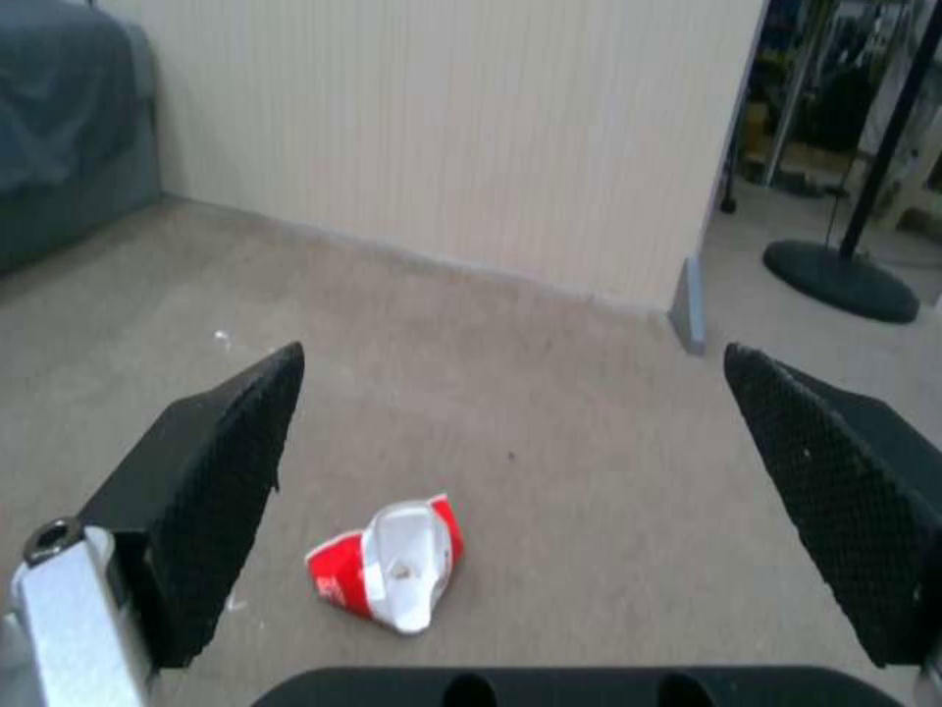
the crushed red-and-white cup at pixel (384, 571) end-to-end length: 0.137 meters.
